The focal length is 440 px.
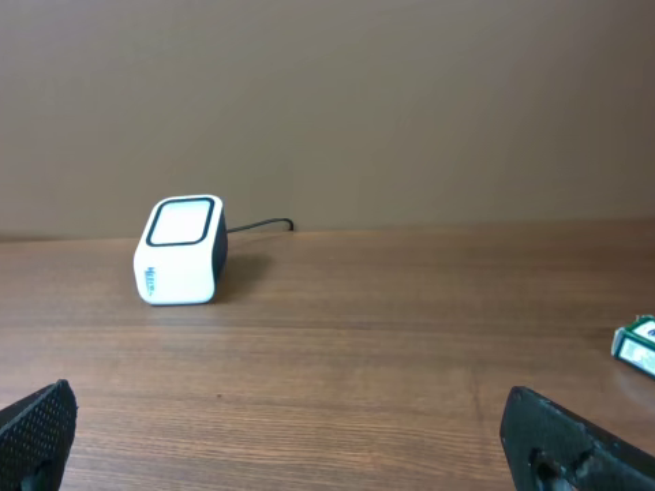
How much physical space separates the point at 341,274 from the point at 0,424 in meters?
0.458

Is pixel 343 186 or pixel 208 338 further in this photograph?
pixel 343 186

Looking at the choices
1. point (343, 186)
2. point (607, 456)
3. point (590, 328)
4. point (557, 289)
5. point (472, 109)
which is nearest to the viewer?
point (607, 456)

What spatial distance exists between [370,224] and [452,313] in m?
0.223

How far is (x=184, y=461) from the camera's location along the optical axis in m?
0.299

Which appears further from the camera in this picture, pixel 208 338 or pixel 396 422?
pixel 208 338

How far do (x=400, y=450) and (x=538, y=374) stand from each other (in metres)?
0.135

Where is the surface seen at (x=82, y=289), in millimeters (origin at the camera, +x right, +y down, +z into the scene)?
(-307, 56, 529)

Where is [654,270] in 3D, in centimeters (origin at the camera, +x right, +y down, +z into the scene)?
(33.6, 2.6, 48.5)

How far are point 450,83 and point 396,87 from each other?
6.4 centimetres

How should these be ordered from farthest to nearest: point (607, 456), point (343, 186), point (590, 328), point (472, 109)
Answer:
1. point (343, 186)
2. point (472, 109)
3. point (590, 328)
4. point (607, 456)

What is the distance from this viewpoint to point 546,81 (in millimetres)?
533

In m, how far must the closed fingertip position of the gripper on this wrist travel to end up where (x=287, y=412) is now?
0.260

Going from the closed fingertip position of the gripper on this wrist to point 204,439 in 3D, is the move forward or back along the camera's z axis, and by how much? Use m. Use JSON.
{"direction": "forward", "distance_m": 0.221}

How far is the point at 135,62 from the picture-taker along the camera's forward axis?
552mm

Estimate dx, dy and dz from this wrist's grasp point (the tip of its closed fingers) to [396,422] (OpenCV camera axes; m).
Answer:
(0.058, 0.093, 0.230)

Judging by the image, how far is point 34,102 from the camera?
58.5cm

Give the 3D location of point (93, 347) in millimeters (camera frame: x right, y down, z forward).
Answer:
(-234, 102, 422)

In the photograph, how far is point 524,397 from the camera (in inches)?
3.59

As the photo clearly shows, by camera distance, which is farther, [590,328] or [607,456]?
[590,328]

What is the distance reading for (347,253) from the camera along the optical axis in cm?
57.1

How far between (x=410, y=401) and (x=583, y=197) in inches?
16.01

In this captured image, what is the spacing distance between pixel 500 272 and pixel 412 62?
264 mm

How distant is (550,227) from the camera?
0.594m

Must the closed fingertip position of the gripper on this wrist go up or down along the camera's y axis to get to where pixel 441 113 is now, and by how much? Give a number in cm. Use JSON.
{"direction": "up", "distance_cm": 19.7}

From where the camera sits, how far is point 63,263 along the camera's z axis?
0.603m

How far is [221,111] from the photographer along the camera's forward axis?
574mm
